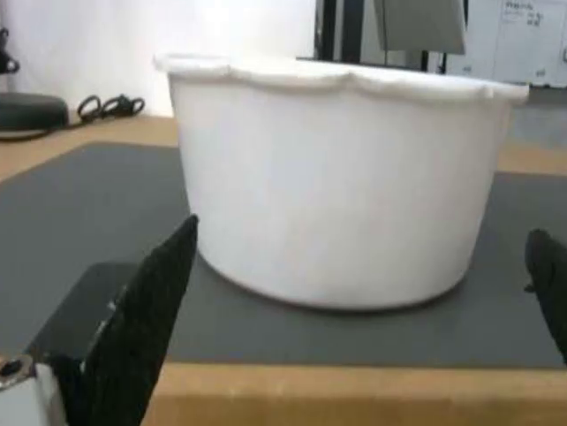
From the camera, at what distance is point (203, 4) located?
2.590 ft

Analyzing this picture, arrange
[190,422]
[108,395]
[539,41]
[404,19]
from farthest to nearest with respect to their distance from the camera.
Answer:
[539,41], [404,19], [190,422], [108,395]

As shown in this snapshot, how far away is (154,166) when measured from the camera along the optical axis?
0.484 m

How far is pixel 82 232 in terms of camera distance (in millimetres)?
321

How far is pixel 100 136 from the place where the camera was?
62.2 centimetres

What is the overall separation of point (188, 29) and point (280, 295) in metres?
0.646

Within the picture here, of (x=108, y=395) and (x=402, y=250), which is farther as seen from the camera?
(x=402, y=250)

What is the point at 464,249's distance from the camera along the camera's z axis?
248 millimetres

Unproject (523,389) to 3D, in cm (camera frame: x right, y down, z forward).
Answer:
(11.0, 6.1, 18.4)

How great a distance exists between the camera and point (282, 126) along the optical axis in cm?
20.5

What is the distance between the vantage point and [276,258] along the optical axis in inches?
9.08

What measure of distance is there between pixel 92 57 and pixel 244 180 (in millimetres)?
693

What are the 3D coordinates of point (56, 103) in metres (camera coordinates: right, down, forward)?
(-0.329, -0.119, 0.667)

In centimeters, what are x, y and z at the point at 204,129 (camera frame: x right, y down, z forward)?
(-4.0, -3.2, 22.8)

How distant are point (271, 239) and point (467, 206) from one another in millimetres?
110

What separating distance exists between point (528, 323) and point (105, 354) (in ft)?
0.743

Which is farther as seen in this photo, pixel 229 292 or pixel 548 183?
pixel 548 183

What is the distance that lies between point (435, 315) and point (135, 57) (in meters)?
0.714

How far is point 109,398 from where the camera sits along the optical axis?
0.289ft

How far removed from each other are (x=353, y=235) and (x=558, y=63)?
325.6cm

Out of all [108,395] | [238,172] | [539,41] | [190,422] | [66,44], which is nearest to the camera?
[108,395]

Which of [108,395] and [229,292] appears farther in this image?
[229,292]

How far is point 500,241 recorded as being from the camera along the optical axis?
341 mm
